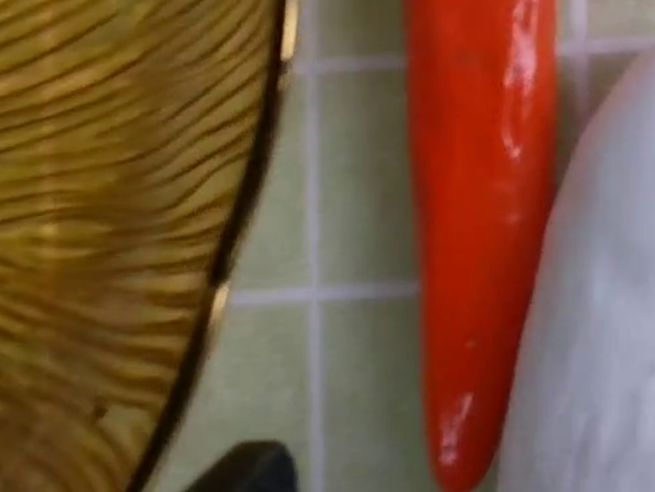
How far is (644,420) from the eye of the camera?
15.3 cm

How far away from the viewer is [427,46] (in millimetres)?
184

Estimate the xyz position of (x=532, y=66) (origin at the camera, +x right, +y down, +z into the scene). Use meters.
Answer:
(0.031, -0.027, 0.181)

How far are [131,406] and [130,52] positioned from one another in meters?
0.064

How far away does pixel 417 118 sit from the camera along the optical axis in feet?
0.614

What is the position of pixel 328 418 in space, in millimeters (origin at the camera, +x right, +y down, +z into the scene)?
(0, 30, 215)

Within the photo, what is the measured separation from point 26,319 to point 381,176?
0.215 feet

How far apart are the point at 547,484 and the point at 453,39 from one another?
0.219 feet

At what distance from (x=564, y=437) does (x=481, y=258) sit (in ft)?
0.113

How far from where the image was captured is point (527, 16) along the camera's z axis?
0.592 ft

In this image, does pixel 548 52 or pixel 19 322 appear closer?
pixel 548 52

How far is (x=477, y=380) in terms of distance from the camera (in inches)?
7.41

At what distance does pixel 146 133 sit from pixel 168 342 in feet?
0.134

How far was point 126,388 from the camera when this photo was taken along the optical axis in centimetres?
19.8

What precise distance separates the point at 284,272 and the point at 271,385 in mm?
20

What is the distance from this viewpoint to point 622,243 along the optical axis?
163mm

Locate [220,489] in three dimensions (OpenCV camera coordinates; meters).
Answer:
(-0.009, 0.021, 0.107)

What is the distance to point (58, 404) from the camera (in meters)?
0.211

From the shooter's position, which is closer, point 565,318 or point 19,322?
point 565,318

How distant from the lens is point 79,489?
0.646 ft
